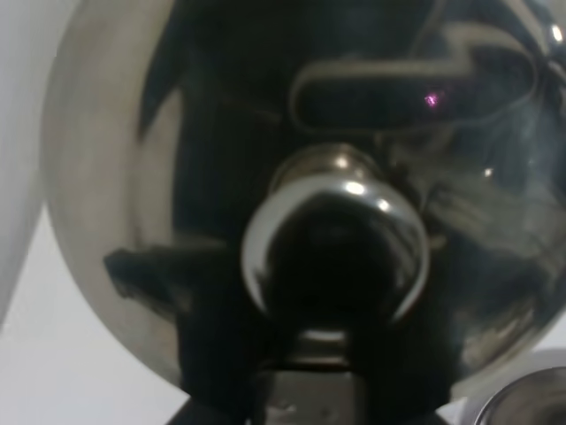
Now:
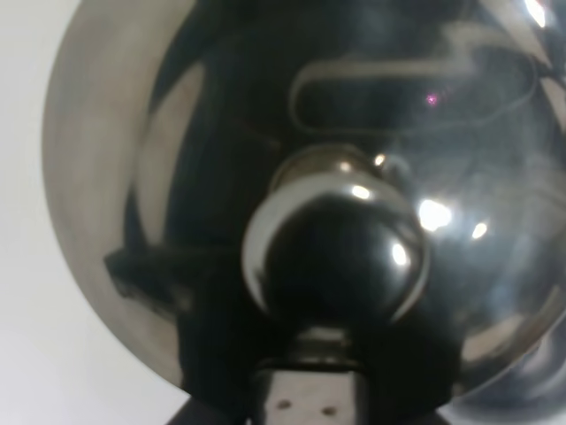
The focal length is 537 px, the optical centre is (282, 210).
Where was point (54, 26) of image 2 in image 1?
[64, 378]
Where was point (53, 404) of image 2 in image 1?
out of view
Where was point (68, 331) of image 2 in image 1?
out of view
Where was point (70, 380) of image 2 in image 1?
out of view
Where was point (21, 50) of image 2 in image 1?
[34, 394]
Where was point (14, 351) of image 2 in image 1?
out of view
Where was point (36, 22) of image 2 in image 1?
[49, 372]
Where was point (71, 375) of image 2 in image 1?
out of view
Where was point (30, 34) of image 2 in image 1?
[43, 381]
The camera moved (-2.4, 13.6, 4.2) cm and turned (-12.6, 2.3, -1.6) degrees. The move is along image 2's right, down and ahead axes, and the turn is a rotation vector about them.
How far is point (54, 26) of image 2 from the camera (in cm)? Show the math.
Match in image 1: (64, 378)
Lens distortion: small
With the camera's turn undone = (64, 378) rotated by (12.6, -2.3, 1.6) degrees = (45, 250)
Parallax in y = 250 - 26 = 224 px
Pixels from centre = 250 - 210 = 40 px
Depth = (focal length × move down - pixels from centre × move ahead) / parallax = (537 × 13.6 - 40 × 4.2) / 224 = (7303.2 - 168) / 224 = 7135.2 / 224 = 31.9 cm
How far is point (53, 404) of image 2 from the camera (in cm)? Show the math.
Match in image 1: out of view, so can't triangulate
Estimated depth ≈ 39.1 cm
